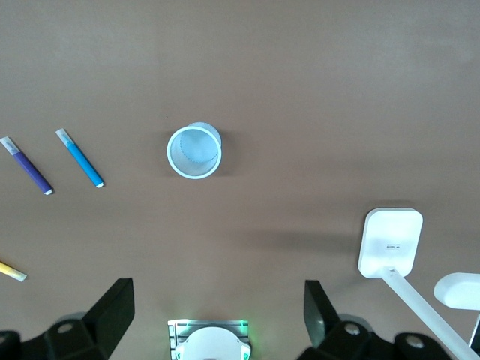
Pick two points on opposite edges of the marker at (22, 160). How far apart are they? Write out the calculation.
Actual span ~ 13.5 cm
Edge pixels: (3, 138), (50, 193)
Span in pixels = sqrt((50 - 3)**2 + (193 - 138)**2) = 72 px
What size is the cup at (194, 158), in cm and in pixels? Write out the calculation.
Actual span ~ 9.6 cm
Edge pixels: (194, 123), (194, 178)
Span in pixels = 178 - 123 = 55 px
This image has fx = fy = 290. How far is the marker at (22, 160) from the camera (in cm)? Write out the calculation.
Depth = focal length * actual span / span in pixels = 290 * 13.5 / 72 = 54.4 cm
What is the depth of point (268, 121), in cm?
56.5
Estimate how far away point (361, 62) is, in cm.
53.4
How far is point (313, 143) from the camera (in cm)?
58.0
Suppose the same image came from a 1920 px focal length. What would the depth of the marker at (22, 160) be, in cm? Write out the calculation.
Depth = focal length * actual span / span in pixels = 1920 * 13.5 / 72 = 360.0 cm
